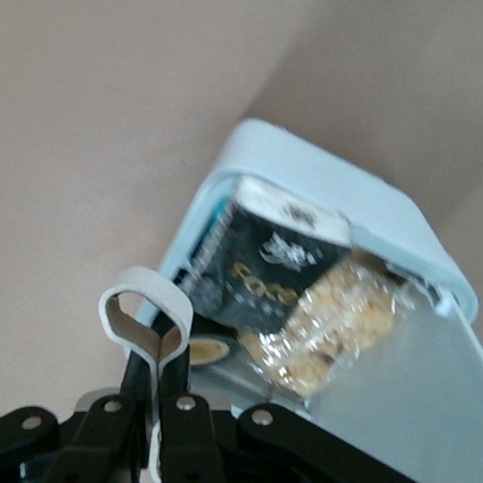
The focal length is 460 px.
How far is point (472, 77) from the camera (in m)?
0.284
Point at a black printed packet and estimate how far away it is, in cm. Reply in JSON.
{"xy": [265, 262], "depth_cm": 20.0}
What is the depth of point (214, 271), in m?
0.208
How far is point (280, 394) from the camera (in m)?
0.274
